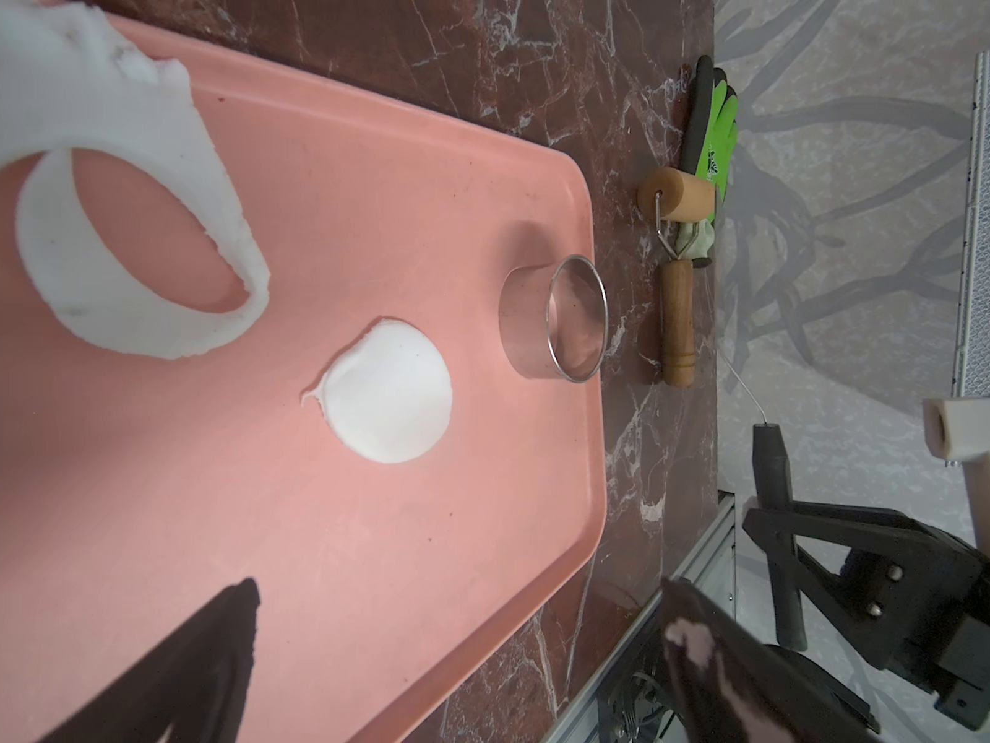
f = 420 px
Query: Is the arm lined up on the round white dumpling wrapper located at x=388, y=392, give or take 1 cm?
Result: No.
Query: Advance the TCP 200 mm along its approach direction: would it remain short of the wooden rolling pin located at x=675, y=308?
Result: Yes.
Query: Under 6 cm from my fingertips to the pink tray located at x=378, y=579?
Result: No.
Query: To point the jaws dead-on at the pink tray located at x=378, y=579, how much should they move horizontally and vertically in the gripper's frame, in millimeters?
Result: Left 35 mm, down 82 mm.
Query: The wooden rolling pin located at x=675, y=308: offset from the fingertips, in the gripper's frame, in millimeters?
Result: Right 214 mm, down 44 mm, forward 322 mm.
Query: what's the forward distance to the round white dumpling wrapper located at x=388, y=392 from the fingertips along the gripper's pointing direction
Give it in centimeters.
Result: 10.3 cm.
